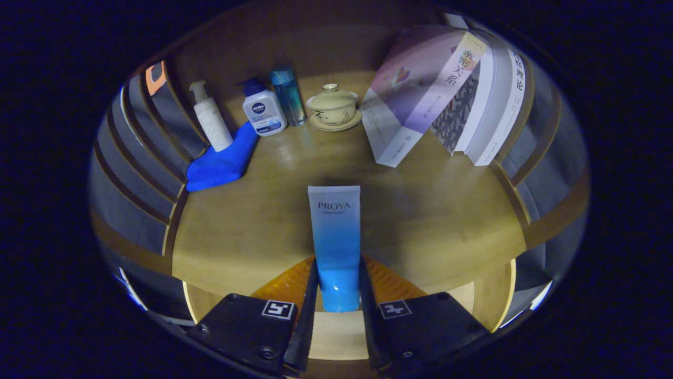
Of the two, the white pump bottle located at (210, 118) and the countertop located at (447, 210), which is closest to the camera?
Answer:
That would be the countertop.
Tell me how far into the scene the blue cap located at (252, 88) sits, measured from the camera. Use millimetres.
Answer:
186 mm.
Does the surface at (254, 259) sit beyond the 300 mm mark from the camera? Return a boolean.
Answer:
false
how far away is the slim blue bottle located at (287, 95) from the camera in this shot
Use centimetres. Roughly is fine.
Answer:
It's 23 cm away.
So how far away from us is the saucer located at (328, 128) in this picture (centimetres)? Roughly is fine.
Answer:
Close to 25 cm.
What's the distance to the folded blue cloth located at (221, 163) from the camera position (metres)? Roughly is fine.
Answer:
It's 0.22 m away.
